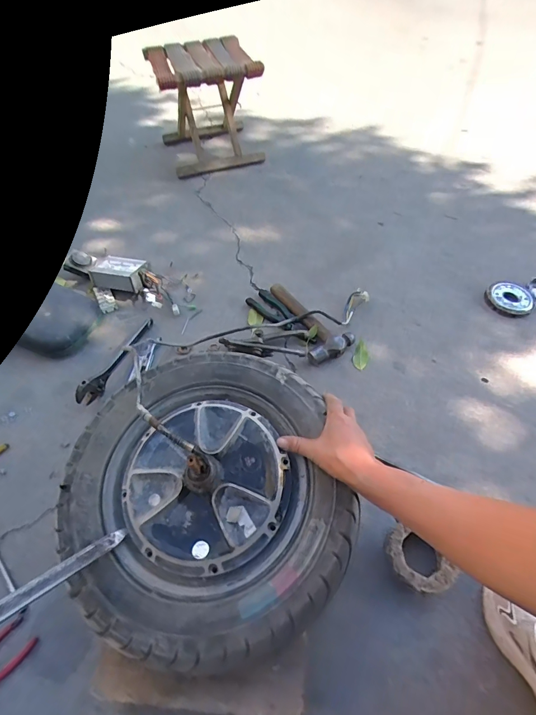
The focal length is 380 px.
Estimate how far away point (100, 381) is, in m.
0.78
